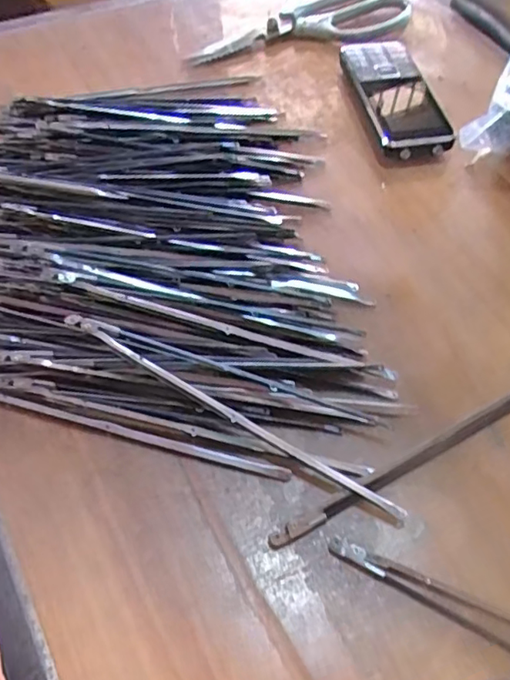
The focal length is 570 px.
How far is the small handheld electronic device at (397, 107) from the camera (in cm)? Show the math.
Endpoints: (366, 42), (420, 158)
Actual size: about 9.4 cm
Size in pixels = sqrt((420 - 366)^2 + (158 - 42)^2) = 128 px
Distance = focal length * actual size / size in pixels = 570 * 9.4 / 128 = 41.9 cm
